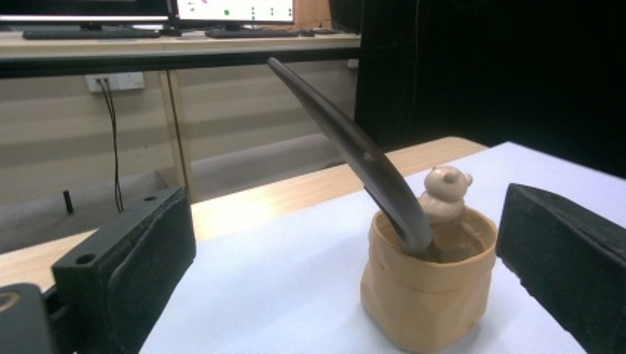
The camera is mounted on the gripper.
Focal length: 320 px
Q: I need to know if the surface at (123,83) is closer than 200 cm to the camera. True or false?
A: True.
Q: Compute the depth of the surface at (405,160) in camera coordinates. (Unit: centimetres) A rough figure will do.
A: 52 cm.
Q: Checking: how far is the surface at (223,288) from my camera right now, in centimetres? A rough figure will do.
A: 24 cm.
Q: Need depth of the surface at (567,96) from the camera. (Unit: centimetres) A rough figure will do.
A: 90 cm.
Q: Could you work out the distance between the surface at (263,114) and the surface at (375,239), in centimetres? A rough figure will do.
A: 140 cm.
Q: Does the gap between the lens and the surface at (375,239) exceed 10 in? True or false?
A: False.
